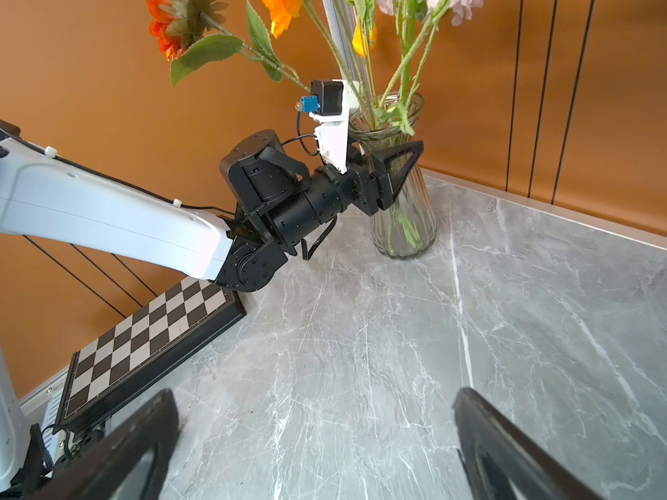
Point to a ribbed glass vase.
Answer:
[403,217]

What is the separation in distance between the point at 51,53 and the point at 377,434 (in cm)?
65.2

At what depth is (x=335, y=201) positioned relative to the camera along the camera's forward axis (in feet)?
1.118

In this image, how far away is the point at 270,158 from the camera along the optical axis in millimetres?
275

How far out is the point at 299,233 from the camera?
1.098 feet

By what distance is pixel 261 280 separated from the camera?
318mm

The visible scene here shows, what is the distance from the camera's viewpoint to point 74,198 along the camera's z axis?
20.1 cm

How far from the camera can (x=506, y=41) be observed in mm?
398

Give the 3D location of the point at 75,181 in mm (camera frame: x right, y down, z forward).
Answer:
(-196, -49, 198)

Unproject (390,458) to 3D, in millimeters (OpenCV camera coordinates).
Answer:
(56, 198, 296)

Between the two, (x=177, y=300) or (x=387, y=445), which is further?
(x=177, y=300)

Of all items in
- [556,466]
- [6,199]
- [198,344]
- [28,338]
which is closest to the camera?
[556,466]

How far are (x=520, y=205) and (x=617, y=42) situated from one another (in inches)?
8.26

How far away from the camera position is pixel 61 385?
0.516 meters

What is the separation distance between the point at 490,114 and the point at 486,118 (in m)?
0.010

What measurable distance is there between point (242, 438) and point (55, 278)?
17.96 inches

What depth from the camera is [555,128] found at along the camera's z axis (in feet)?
1.362

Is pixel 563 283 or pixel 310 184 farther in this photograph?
pixel 563 283
